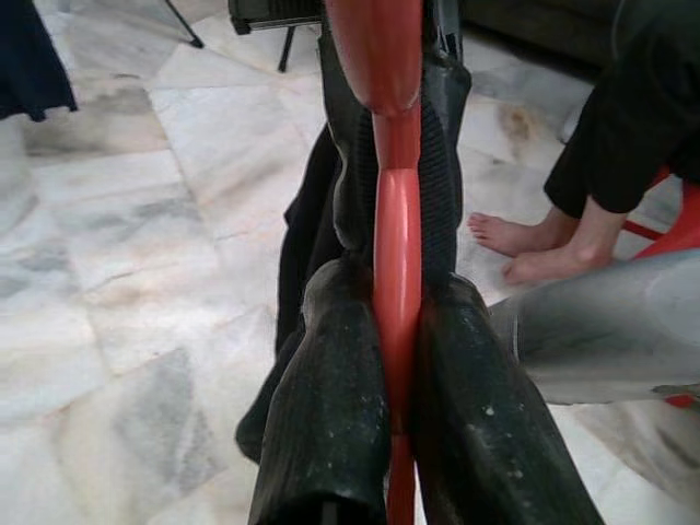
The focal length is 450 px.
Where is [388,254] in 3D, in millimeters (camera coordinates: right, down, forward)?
(6, -1, 78)

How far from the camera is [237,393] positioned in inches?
32.41

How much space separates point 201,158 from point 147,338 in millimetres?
471

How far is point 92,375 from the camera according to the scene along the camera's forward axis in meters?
0.800

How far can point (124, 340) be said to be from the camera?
83.9cm

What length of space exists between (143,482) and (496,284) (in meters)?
0.798

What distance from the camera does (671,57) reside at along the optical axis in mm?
611

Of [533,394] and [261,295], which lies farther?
[261,295]

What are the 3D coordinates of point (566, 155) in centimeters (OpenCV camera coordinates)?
(41.1, -20.4, 85.6)

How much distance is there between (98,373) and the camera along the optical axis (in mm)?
804

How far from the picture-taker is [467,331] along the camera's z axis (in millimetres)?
66

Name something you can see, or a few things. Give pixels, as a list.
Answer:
- hanger (396, 263)

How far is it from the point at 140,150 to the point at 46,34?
0.286m

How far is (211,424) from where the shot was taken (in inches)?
30.98

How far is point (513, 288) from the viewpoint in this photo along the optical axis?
1.013 metres

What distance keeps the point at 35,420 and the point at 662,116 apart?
1.120m

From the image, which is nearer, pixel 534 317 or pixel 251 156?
pixel 534 317
